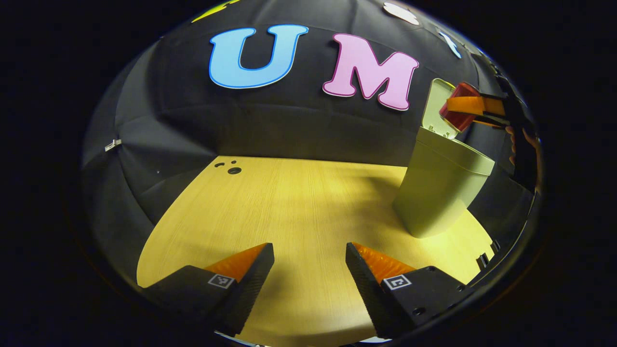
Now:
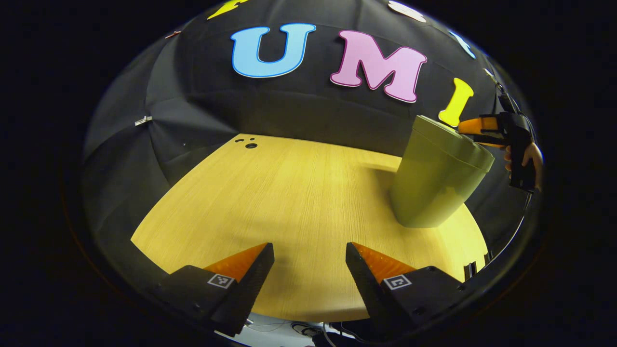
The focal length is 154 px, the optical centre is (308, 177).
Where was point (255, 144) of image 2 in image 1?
[239, 168]
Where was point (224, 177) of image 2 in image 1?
[212, 214]
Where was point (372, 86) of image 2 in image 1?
[366, 96]
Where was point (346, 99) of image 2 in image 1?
[339, 110]
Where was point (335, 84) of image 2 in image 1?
[327, 94]
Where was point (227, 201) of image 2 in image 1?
[224, 247]
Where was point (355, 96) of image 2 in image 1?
[349, 107]
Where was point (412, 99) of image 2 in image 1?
[405, 107]
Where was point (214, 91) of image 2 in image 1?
[188, 107]
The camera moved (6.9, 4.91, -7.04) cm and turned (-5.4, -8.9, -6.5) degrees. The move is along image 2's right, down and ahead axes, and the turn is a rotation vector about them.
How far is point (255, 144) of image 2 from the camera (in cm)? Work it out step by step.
In image 1: (239, 168)
Lens distortion: too large to triangulate
Depth ~ 66.9 cm
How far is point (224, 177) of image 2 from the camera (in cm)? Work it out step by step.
In image 1: (212, 214)
Lens distortion: too large to triangulate
Depth ~ 45.0 cm
